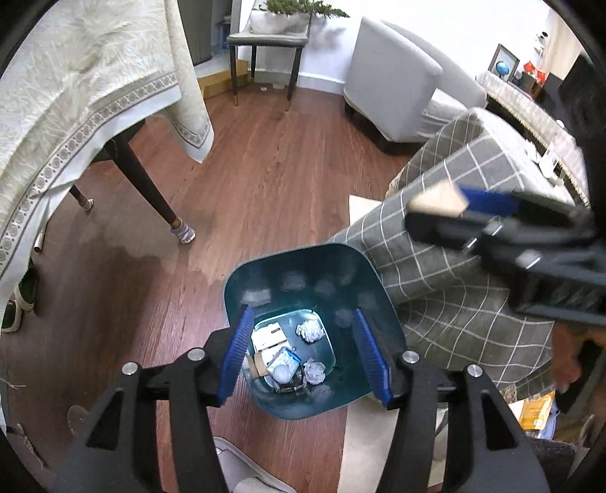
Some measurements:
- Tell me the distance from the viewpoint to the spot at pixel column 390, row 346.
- 8.7 centimeters
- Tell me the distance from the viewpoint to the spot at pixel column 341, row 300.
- 46.0 centimeters
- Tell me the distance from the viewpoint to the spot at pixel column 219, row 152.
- 85.9 centimeters
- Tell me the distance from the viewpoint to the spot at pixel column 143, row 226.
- 63.4 centimeters
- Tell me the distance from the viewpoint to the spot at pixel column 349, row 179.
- 87.0 centimeters
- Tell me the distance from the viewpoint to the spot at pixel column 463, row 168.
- 21.4 centimeters
